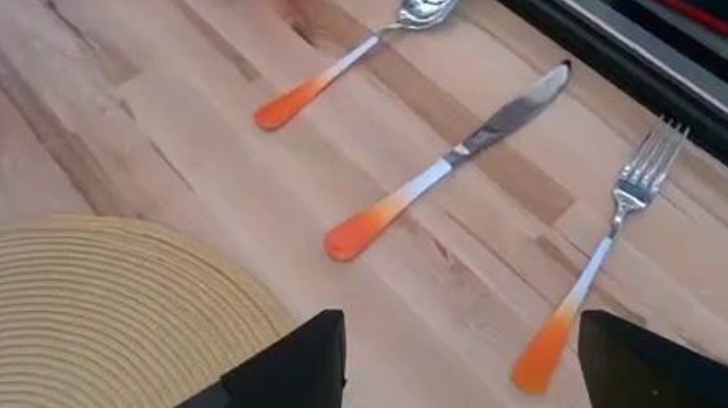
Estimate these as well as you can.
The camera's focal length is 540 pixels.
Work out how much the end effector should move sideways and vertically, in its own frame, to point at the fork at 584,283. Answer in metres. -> 0.091 metres right, 0.084 metres down.
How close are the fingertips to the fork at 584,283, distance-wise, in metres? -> 0.244 metres.
